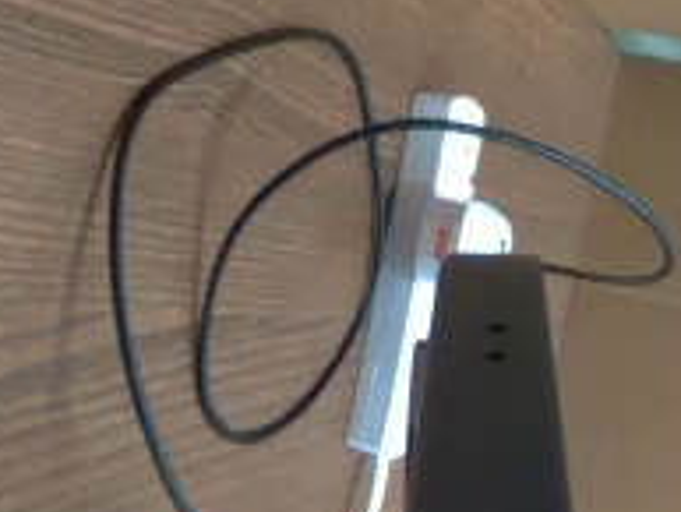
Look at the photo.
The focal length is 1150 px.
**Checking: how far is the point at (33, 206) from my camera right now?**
38.4 centimetres.

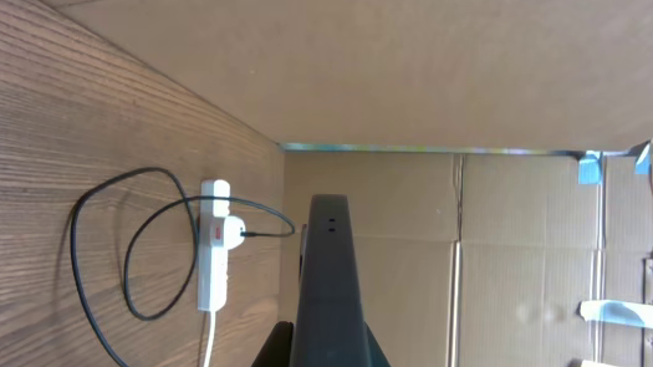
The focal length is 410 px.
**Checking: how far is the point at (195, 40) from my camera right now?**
42.8 centimetres.

